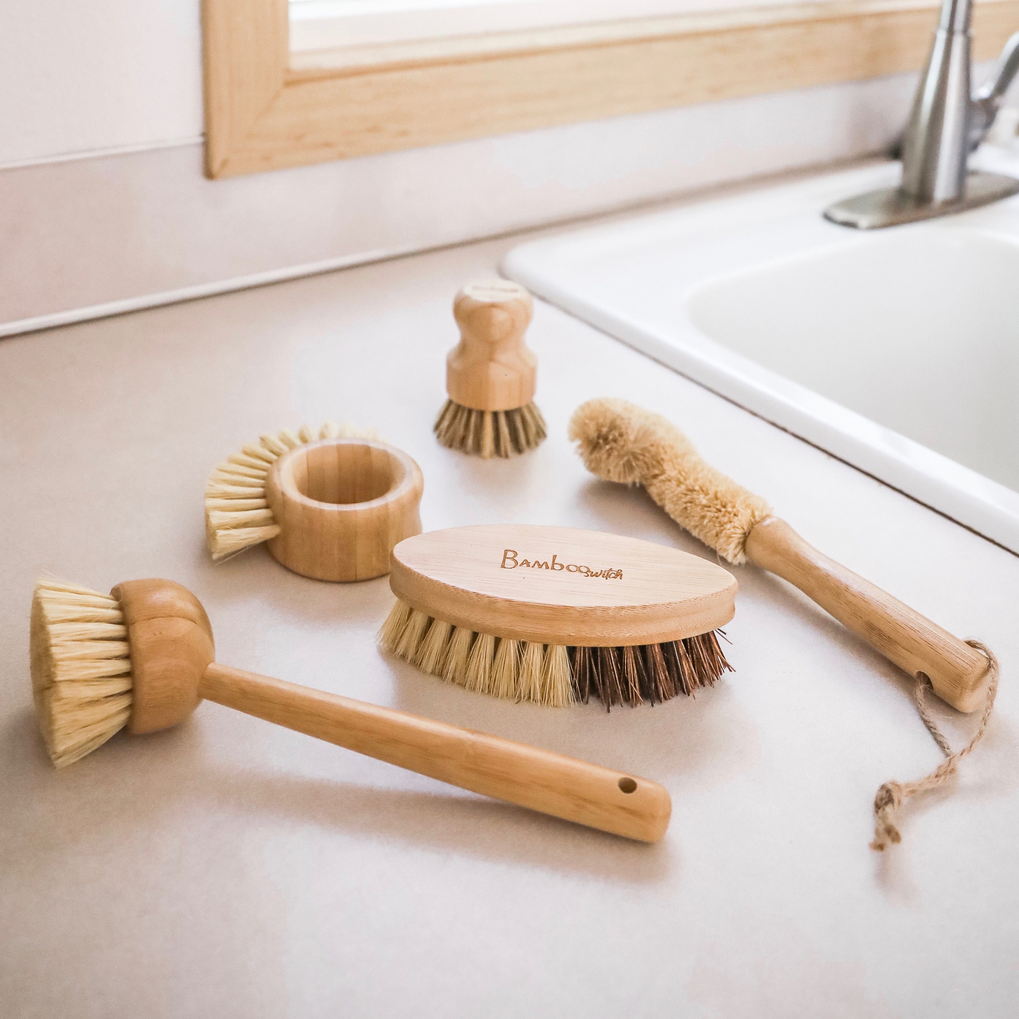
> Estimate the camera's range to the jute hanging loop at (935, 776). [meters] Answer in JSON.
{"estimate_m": 0.561}
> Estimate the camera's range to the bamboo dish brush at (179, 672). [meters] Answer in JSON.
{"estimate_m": 0.547}
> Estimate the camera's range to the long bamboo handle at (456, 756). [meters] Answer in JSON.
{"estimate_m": 0.533}
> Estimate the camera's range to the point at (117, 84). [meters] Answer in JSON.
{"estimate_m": 0.790}
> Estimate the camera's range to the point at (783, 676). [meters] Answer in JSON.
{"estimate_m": 0.610}
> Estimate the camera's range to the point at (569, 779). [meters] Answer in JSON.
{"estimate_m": 0.527}
